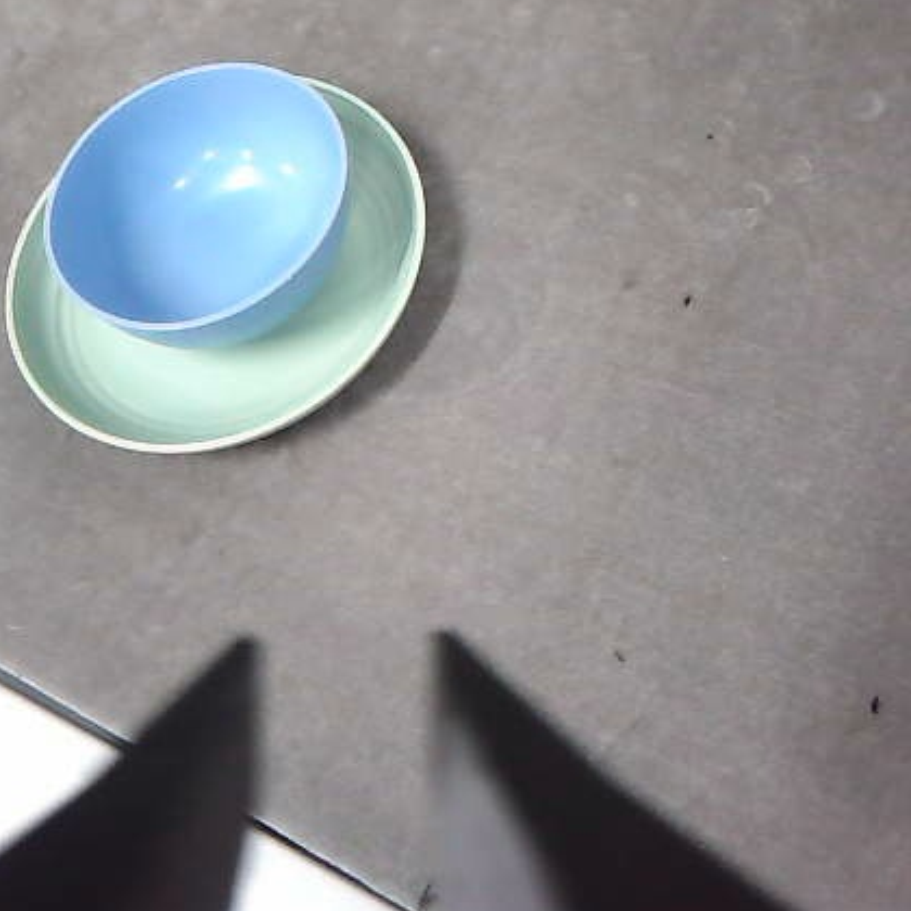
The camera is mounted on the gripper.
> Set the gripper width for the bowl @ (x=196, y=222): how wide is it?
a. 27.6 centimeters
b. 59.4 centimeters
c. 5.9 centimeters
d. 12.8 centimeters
d. 12.8 centimeters
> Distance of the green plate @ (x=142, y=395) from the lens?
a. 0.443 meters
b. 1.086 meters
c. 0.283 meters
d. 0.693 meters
a. 0.443 meters
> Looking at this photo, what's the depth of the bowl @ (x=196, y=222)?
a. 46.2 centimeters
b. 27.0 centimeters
a. 46.2 centimeters
